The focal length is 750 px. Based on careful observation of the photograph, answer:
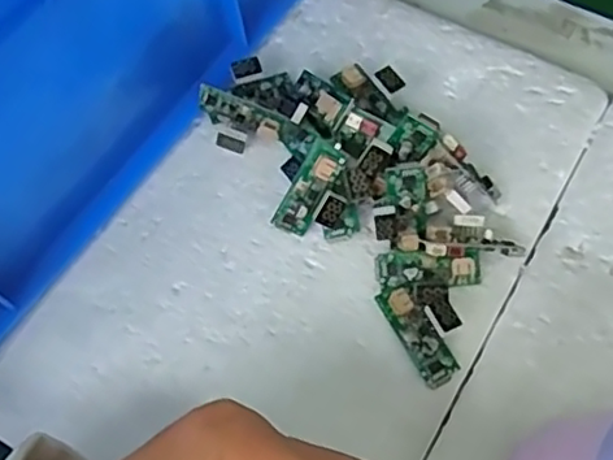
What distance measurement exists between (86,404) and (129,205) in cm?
8.2

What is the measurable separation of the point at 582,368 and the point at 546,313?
0.023 metres

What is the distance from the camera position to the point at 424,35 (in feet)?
1.119

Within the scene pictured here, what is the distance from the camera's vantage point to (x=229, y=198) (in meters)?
0.311

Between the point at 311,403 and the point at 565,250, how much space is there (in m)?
0.116

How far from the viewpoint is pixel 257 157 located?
0.315 m

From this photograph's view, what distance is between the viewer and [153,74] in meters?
0.303

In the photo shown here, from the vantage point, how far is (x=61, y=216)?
29.7 cm

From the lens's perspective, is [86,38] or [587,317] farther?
[587,317]

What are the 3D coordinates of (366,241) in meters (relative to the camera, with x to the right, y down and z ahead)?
(0.024, 0.004, 0.301)

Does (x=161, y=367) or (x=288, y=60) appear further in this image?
(x=288, y=60)

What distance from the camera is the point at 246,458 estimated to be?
0.206 m

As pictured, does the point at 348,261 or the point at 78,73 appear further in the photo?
the point at 348,261

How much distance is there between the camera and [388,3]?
351mm

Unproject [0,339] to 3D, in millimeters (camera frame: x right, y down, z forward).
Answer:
(-116, 42, 285)

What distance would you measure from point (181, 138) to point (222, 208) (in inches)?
1.51

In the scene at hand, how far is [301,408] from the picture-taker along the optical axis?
0.271 metres

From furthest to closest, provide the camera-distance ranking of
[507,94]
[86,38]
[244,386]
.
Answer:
[507,94] > [244,386] > [86,38]

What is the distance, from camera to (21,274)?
288 mm

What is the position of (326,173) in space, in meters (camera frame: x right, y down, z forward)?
(0.008, -0.021, 0.283)

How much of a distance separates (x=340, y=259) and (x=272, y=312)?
0.035 m

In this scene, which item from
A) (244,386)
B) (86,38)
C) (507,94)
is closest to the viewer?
(86,38)

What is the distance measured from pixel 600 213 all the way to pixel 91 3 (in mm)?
206
